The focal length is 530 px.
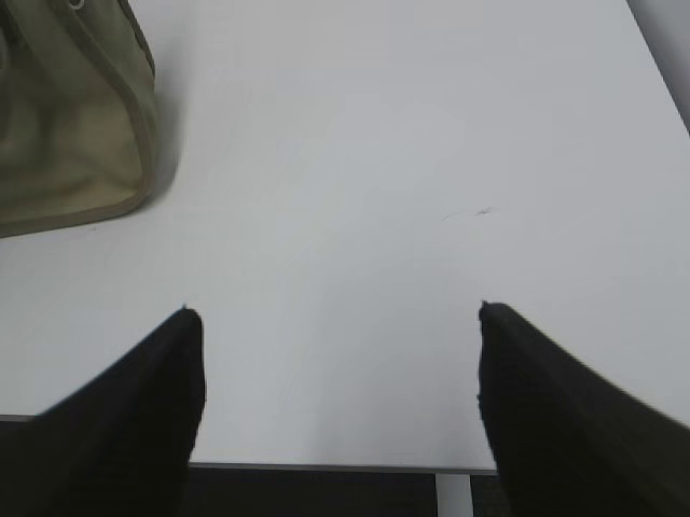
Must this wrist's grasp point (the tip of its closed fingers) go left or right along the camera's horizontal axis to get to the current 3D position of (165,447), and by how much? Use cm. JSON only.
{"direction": "left", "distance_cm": 3.2}

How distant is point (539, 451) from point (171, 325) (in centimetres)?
7.2

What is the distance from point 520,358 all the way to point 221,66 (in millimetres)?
459

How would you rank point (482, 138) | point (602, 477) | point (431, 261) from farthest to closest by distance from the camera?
point (482, 138)
point (431, 261)
point (602, 477)

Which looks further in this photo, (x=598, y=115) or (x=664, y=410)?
(x=598, y=115)

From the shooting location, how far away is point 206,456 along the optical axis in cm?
30.7

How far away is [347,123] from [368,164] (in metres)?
0.049

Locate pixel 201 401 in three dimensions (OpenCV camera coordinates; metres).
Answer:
(-0.032, 0.035, 0.116)

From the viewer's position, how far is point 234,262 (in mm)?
375

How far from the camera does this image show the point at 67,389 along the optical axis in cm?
33.4

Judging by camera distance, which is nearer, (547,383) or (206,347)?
(547,383)

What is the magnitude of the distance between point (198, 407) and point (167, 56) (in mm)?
459

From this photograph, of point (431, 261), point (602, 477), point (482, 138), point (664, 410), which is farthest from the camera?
point (482, 138)

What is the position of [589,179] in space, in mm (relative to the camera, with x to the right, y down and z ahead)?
(181, -45, 398)

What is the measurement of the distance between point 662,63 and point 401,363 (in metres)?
0.380

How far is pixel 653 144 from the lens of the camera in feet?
1.359

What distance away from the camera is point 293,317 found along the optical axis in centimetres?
35.0

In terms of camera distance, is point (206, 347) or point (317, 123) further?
point (317, 123)

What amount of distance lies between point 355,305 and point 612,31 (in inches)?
14.34

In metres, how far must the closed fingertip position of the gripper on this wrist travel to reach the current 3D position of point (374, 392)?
0.210

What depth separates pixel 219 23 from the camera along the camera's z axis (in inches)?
20.60

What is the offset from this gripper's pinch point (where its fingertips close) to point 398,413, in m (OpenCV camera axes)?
(0.031, 0.077, 0.191)

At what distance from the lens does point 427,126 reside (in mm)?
437

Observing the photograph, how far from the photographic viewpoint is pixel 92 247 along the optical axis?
1.278 ft

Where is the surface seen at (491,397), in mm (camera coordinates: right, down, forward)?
(30, 33, 110)

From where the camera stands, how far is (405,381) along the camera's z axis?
0.321 m

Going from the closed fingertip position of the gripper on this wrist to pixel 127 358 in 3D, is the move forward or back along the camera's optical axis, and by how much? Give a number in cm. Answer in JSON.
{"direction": "back", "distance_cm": 2.6}
